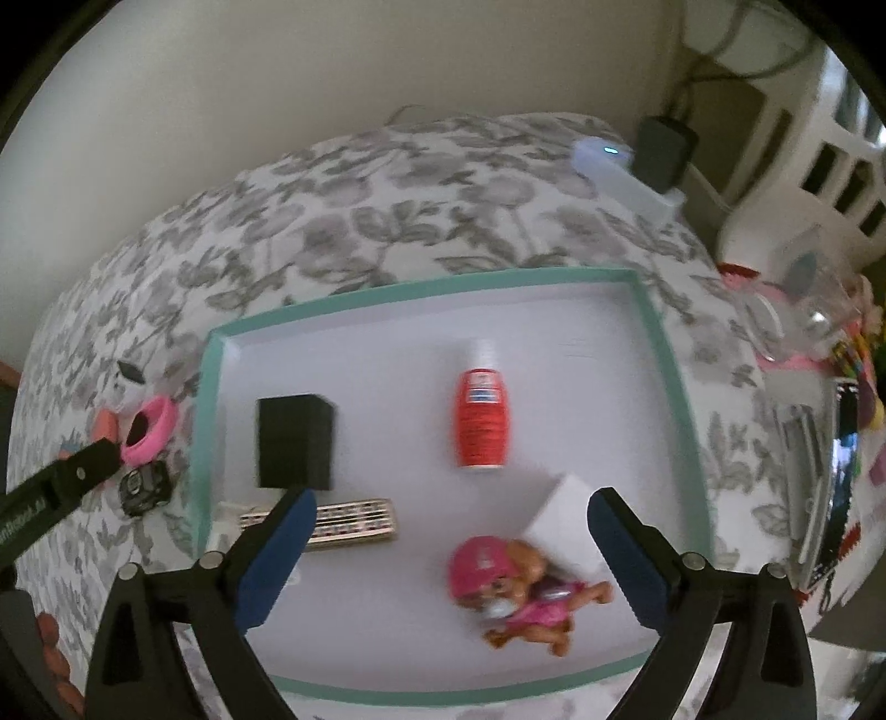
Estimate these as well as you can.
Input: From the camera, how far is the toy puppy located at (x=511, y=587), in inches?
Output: 5.1 in
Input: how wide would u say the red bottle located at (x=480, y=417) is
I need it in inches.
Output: 1.1 in
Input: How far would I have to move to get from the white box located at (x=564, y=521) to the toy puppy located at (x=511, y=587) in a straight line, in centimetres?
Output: 3.8 cm
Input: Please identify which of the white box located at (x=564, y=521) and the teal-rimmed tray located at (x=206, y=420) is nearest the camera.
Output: The white box
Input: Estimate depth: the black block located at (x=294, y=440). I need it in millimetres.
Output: 164 mm
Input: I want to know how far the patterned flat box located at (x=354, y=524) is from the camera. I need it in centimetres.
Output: 15.2 cm
